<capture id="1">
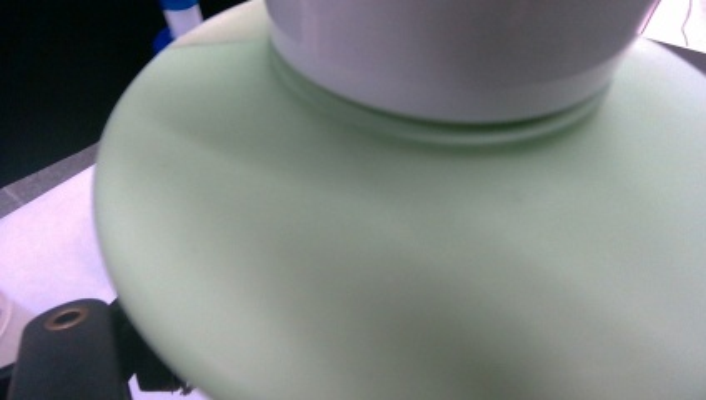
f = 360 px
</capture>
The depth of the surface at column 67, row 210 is 39 centimetres.
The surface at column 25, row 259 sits 35 centimetres from the camera.
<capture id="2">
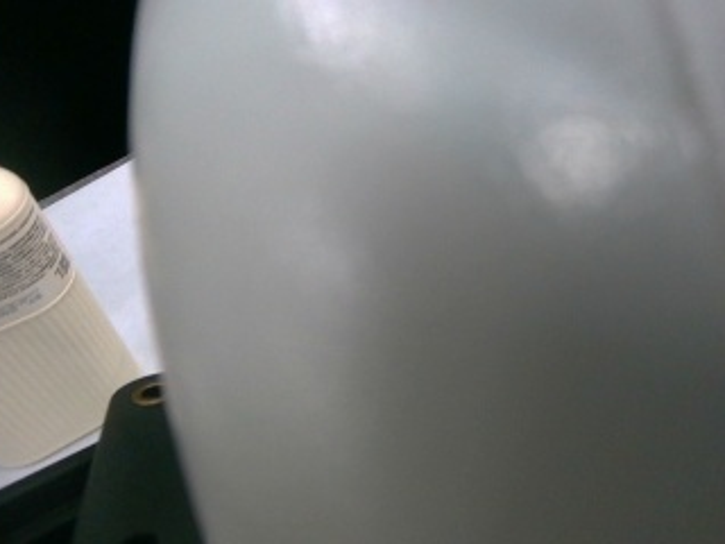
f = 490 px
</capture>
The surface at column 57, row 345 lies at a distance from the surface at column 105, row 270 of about 17 centimetres.
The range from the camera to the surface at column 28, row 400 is 28 centimetres.
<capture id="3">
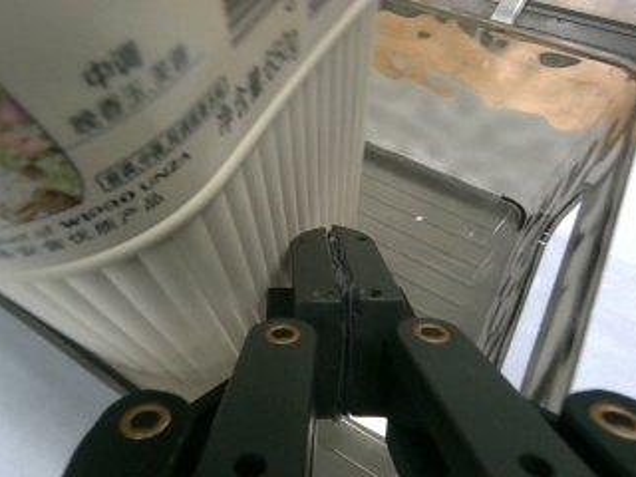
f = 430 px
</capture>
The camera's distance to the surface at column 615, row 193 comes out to 11 centimetres.
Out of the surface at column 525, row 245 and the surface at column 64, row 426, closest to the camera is the surface at column 64, row 426.
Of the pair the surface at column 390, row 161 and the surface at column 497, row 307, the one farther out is the surface at column 390, row 161.
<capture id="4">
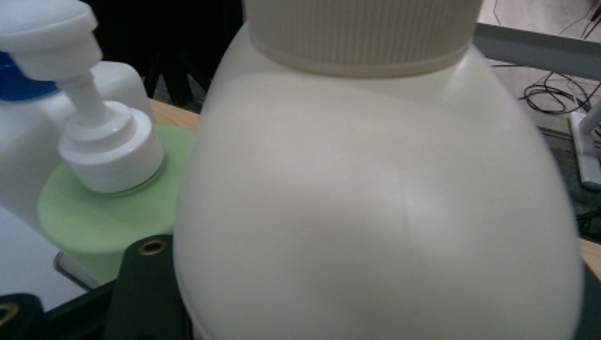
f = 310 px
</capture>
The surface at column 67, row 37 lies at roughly 9 centimetres from the camera.
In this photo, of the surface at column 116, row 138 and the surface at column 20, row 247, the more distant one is the surface at column 20, row 247.
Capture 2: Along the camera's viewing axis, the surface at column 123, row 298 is 40 centimetres out.
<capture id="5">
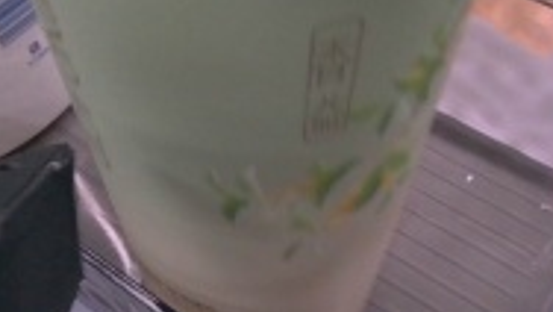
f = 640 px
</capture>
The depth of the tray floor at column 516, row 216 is 25 centimetres.
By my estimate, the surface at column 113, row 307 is 19 centimetres from the camera.
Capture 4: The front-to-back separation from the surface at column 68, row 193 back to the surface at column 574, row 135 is 121 centimetres.
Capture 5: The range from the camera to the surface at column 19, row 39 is 22 centimetres.
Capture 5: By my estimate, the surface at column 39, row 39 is 23 centimetres from the camera.
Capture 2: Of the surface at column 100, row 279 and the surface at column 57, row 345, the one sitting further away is the surface at column 100, row 279.
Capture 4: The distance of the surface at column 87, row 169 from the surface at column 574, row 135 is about 179 centimetres.
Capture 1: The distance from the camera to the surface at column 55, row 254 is 35 centimetres.
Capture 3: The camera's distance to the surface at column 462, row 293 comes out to 18 centimetres.
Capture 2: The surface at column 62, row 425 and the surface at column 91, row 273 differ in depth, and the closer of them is the surface at column 62, row 425.
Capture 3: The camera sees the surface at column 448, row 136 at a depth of 19 centimetres.
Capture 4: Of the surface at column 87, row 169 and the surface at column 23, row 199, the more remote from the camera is the surface at column 23, row 199.
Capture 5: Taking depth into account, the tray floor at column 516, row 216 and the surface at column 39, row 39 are 19 centimetres apart.
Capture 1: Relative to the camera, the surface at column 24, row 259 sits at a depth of 35 centimetres.
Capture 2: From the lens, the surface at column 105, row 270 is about 42 centimetres away.
